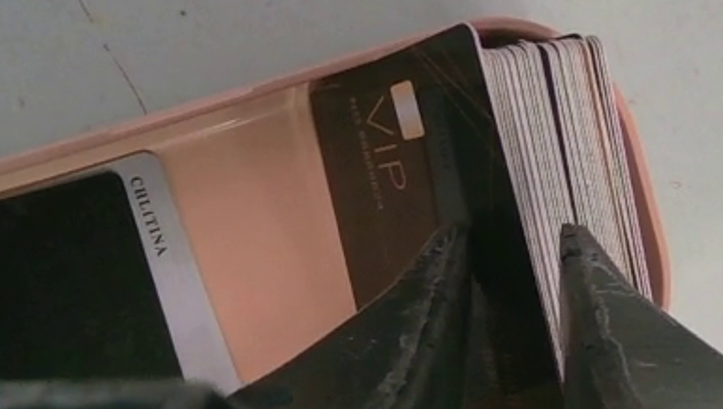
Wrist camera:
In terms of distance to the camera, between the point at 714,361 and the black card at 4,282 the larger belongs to the black card at 4,282.
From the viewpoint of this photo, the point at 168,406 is 0.04 m away.
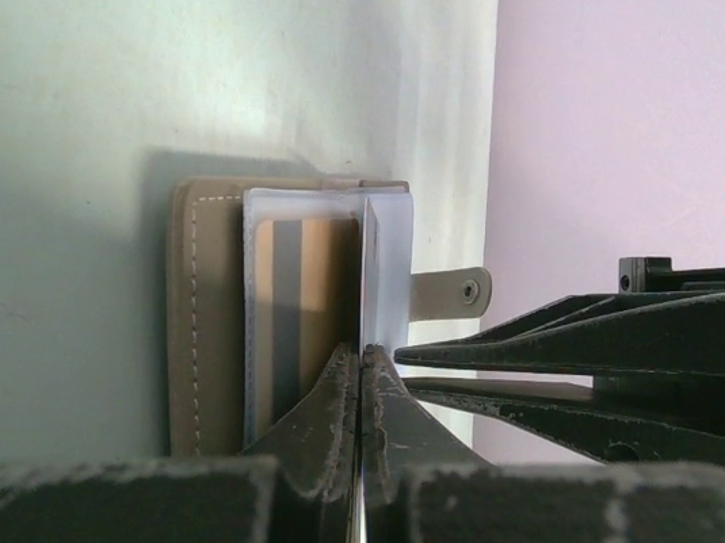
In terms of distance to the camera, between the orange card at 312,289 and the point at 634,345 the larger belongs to the point at 634,345.
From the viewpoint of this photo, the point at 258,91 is 0.13 m away.
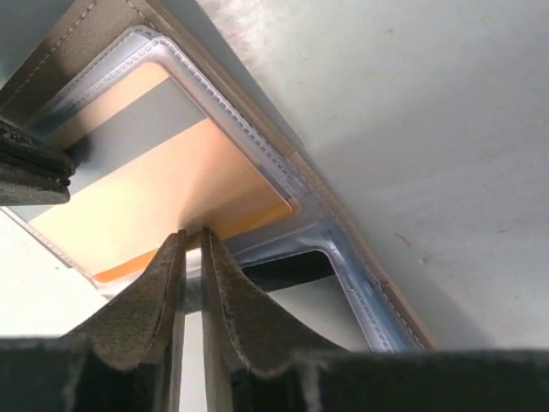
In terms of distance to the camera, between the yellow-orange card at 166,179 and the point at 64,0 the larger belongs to the yellow-orange card at 166,179.
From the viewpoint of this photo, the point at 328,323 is 0.15 m away.
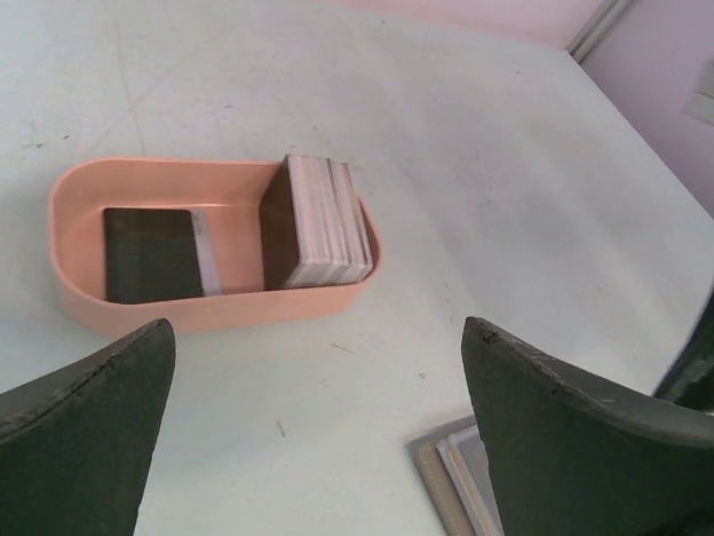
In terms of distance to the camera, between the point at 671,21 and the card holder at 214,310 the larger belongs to the point at 671,21.
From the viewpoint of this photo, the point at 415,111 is 0.51 m away.
